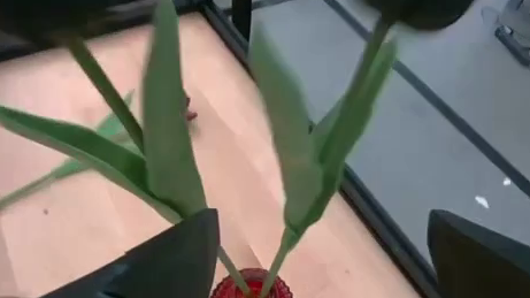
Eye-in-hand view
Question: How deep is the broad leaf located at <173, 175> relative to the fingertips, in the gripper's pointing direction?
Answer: 17mm

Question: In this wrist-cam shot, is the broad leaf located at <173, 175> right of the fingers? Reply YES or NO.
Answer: NO

